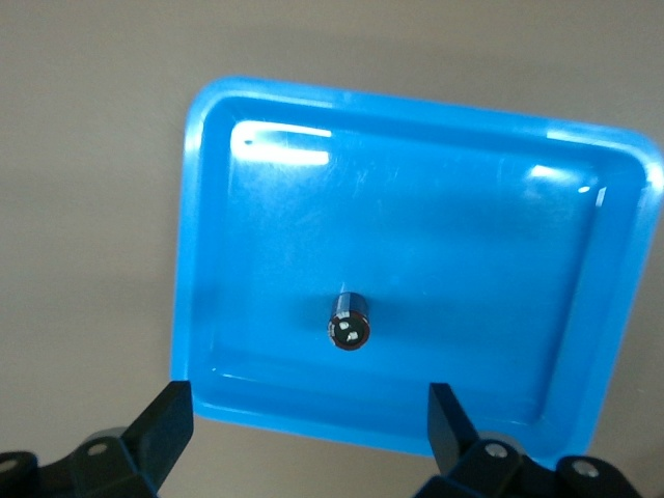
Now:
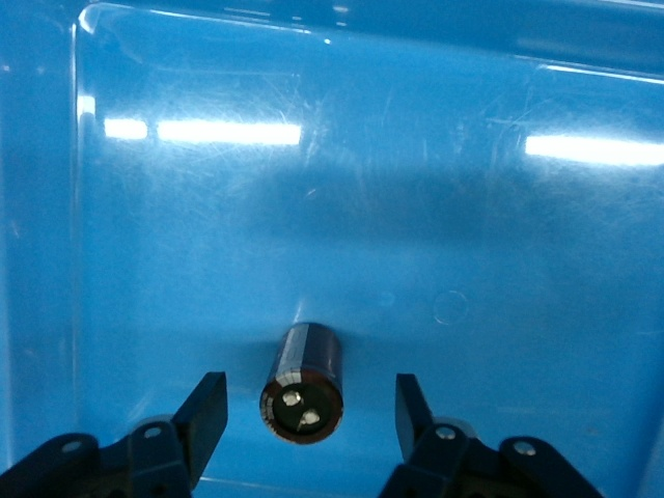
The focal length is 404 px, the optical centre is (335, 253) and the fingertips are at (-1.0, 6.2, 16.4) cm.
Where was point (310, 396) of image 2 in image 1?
[354, 325]
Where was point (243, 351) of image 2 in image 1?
[311, 307]
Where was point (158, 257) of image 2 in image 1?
[266, 253]
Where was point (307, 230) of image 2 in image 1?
[351, 239]
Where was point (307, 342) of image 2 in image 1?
[351, 300]
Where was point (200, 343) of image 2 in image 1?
[288, 303]
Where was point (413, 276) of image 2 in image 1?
[410, 264]
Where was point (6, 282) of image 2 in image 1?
[194, 253]
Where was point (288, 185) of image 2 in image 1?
[341, 213]
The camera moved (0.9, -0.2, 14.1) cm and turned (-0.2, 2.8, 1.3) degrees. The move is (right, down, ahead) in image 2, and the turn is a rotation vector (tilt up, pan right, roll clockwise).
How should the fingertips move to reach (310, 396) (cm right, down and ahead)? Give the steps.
Same point in image 1: (354, 325)
Lens distortion: small
Without the rotation = (354, 325) rotated by (0.2, -2.8, -1.3) degrees = (336, 323)
Disparity in y = 323 − 396 = -73 px
Pixels from centre = 323 − 253 = 70 px
Depth = (focal length × move down − pixels from centre × move ahead) ÷ disparity = (404 × (-0.2) − 70 × 14.1) ÷ (-73) = (-80.8 − 987) ÷ (-73) = -1067.8 ÷ (-73) = 14.6 cm
Right of the camera = (x − centre x) × depth ÷ focal length = (310 − 335) × 14.6 ÷ 404 = -0.9 cm
Down from the camera = (y − centre y) × depth ÷ focal length = (396 − 253) × 14.6 ÷ 404 = 5.2 cm
Offset = (right, down, depth) − fingertips = (-0.9, 5.2, 14.6) − (-1.0, 6.2, 16.4) = (0.1, -1.0, -1.8) cm
Is that point where the fingertips would close? maybe
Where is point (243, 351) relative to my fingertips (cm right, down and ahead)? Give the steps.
Same point in image 1: (311, 307)
Lens distortion: small
Without the rotation = (311, 307) rotated by (0.2, -2.8, -1.3) degrees = (292, 307)
Disparity in x = 292 − 243 = 49 px
Pixels from centre = 292 − 335 = -43 px
Depth = (focal length × move right − pixels from centre × move ahead) ÷ disparity = (404 × 0.9 − (-43) × 14.1) ÷ 49 = (363.6 − (-606.3)) ÷ 49 = 969.9 ÷ 49 = 19.8 cm
Right of the camera = (x − centre x) × depth ÷ focal length = (243 − 335) × 19.8 ÷ 404 = -4.5 cm
Down from the camera = (y − centre y) × depth ÷ focal length = (351 − 253) × 19.8 ÷ 404 = 4.8 cm
Offset = (right, down, depth) − fingertips = (-4.5, 4.8, 19.8) − (-1.0, 6.2, 16.4) = (-3.5, -1.4, 3.4) cm
Is that point where the fingertips would close? no
